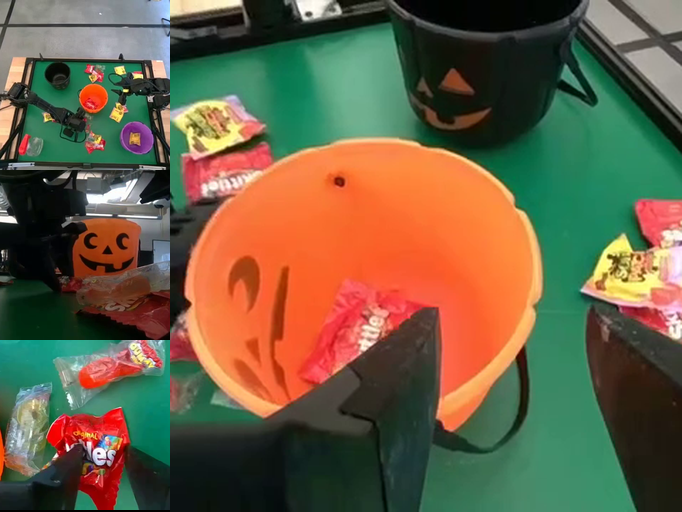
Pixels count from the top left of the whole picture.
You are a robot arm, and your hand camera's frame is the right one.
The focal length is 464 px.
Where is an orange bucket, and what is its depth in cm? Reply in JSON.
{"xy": [368, 270], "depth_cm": 35.1}
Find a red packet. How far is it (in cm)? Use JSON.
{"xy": [361, 327], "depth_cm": 34.2}
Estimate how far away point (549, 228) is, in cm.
41.8
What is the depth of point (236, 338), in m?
0.249
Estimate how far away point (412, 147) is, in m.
0.280
